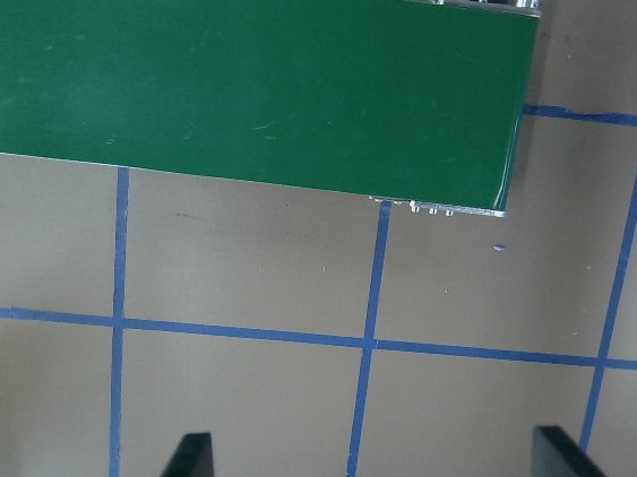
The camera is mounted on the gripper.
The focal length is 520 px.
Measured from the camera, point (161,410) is 531 millimetres away.
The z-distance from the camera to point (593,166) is 487 millimetres.
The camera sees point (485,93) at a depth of 407 millimetres.
